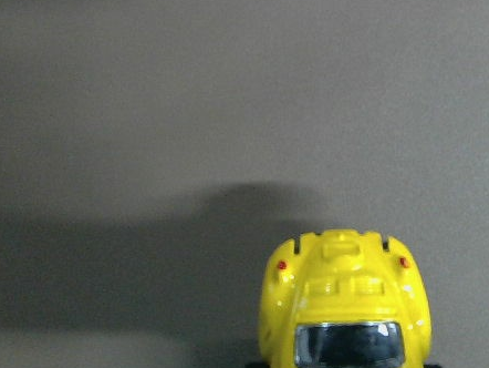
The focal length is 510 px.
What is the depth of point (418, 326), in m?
0.130
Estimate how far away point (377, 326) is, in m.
0.119
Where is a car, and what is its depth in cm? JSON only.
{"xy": [345, 310], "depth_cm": 12.2}
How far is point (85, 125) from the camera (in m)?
0.196
